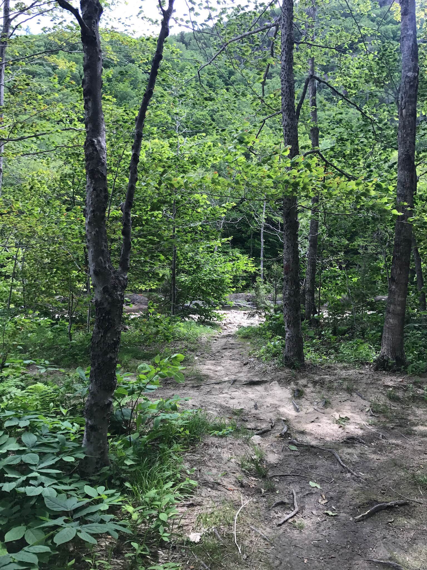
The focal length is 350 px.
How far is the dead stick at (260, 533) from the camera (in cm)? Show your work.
Edge pixels: (250, 525), (271, 542)
True size ≈ 20.6 cm
Apparent size = √((271 - 250)² + (542 - 525)²) = 27 px
Distance from the camera = focal length · true size / apparent size = 350 · 20.6 / 27 = 267.0 cm
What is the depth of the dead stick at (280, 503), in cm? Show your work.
Edge pixels: (269, 508), (289, 503)
True size ≈ 18.4 cm
Apparent size = √((289 - 269)² + (508 - 503)²) = 21 px
Distance from the camera = focal length · true size / apparent size = 350 · 18.4 / 21 = 306.7 cm
